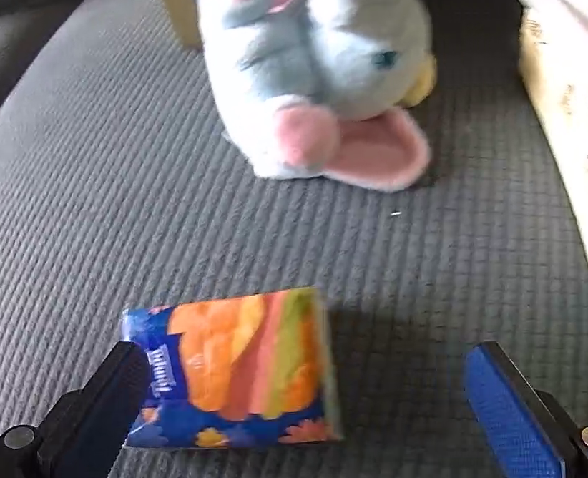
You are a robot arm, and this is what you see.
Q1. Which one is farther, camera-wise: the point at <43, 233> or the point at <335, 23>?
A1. point at <43, 233>

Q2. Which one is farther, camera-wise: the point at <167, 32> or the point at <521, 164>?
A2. point at <167, 32>

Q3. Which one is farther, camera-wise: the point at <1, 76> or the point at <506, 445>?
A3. point at <1, 76>

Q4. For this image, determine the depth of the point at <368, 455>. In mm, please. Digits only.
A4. 148

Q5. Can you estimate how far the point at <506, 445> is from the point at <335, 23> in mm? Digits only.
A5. 168

